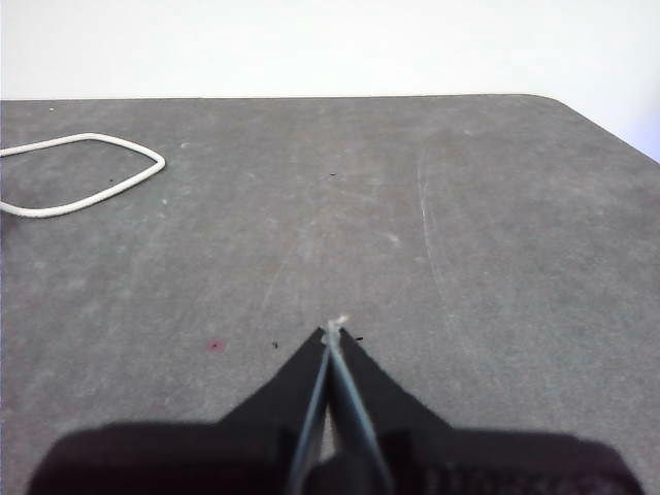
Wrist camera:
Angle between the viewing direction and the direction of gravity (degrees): 56°
